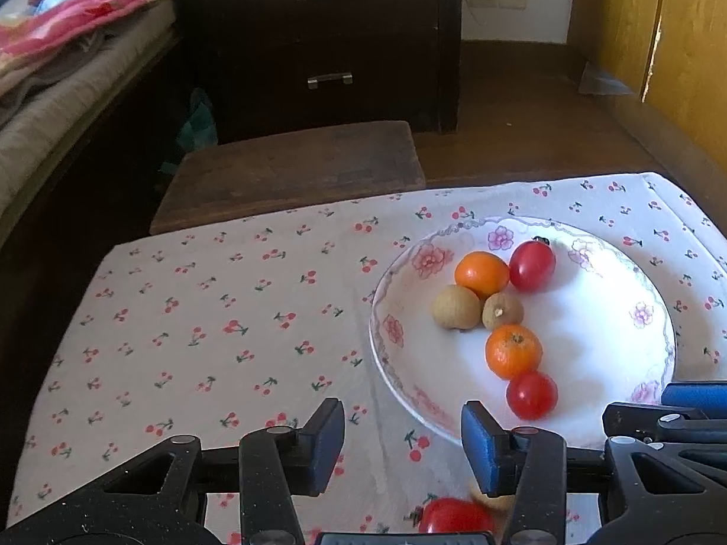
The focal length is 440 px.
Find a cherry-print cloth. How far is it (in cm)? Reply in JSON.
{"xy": [217, 331], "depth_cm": 29.6}
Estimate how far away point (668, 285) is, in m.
0.30
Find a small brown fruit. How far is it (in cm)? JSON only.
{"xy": [458, 307], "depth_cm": 26.9}
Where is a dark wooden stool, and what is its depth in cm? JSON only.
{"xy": [283, 171], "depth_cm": 42.9}
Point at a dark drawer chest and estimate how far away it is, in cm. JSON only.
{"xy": [339, 25], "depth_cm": 73.7}
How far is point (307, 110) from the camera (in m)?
0.87
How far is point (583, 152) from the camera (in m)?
0.93
